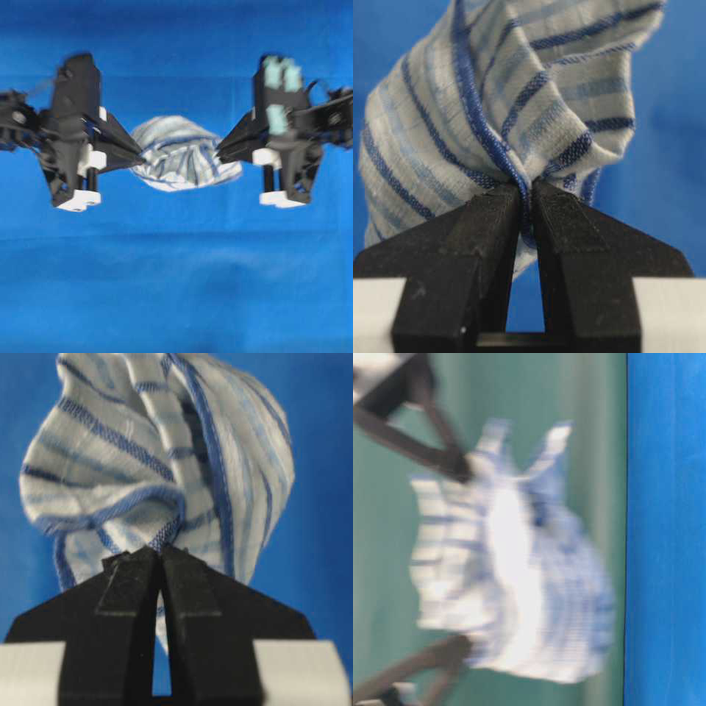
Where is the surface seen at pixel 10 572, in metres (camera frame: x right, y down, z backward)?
(-0.137, 0.035, -0.389)

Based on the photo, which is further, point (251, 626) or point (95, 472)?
point (95, 472)

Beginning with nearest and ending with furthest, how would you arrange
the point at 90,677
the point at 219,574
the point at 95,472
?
1. the point at 90,677
2. the point at 219,574
3. the point at 95,472

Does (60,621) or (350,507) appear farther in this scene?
(350,507)

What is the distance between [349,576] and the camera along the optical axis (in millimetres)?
396

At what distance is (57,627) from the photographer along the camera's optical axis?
0.263 feet

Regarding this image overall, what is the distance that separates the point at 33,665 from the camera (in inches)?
2.99

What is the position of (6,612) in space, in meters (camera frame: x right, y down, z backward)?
(-0.137, 0.067, -0.380)

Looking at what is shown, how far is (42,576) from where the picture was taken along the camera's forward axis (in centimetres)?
38.8

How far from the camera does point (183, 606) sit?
3.83 inches

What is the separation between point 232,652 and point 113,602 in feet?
0.09

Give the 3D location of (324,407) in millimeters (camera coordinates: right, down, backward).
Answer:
(129, -106, -424)

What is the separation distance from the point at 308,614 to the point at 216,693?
1.076ft

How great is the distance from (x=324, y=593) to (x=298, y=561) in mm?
33

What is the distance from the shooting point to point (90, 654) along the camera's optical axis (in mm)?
77

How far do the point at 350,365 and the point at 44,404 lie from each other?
0.884 feet

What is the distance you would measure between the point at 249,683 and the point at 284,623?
0.53 inches

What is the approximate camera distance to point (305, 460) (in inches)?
16.41

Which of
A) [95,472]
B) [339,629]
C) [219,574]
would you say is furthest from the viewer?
[339,629]

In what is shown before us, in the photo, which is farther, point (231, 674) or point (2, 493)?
point (2, 493)

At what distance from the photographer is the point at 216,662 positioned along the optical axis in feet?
0.26

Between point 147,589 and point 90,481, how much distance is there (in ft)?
0.24

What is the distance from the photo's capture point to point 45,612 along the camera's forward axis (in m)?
0.09
